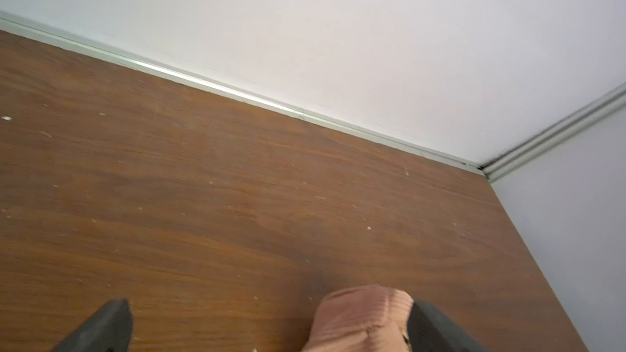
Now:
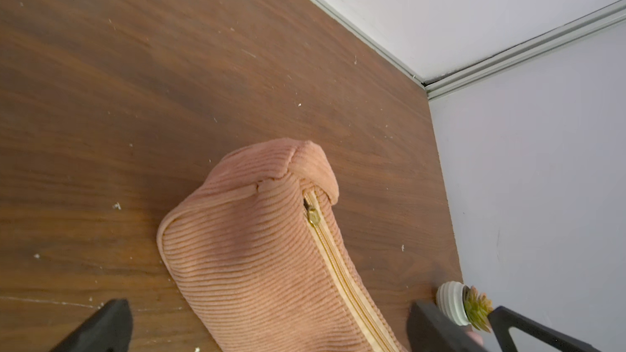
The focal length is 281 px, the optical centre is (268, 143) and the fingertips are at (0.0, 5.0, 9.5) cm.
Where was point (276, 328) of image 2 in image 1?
out of view
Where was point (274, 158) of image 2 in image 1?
[375, 309]
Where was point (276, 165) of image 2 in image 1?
[378, 316]
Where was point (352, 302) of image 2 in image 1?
out of view
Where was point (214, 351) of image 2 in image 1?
out of view
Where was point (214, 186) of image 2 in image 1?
[332, 332]
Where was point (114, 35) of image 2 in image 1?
[233, 216]
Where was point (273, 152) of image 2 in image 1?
[372, 303]
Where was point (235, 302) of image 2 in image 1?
out of view
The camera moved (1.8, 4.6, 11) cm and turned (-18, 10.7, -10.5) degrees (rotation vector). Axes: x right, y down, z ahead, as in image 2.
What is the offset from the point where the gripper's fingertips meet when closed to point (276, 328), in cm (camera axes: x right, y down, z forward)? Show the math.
In image 1: out of view, so can't triangulate
Depth by eye ≈ 19.3 cm
Right of the camera ≈ 0.6 cm
Down from the camera ≈ 11.8 cm
Offset = (right, down, depth) - fingertips = (0.6, 11.8, 19.3) - (0.0, 5.0, 9.5) = (0.6, 6.8, 9.8) cm
Between the fingers? no
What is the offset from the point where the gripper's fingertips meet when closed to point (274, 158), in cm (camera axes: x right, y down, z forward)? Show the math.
In image 1: (375, 309)
Lens distortion: small, but non-square pixels can throw off triangulation
Depth by eye ≈ 16.4 cm
Right of the camera = (x - centre x) × depth / focal length = (274 - 268) × 16.4 / 281 = 0.4 cm
Down from the camera = (y - centre y) × depth / focal length = (158 - 143) × 16.4 / 281 = 0.9 cm
Offset = (right, down, depth) - fingertips = (0.4, 0.9, 16.4) - (0.0, 5.0, 9.5) = (0.4, -4.1, 6.9) cm
Between the fingers? no
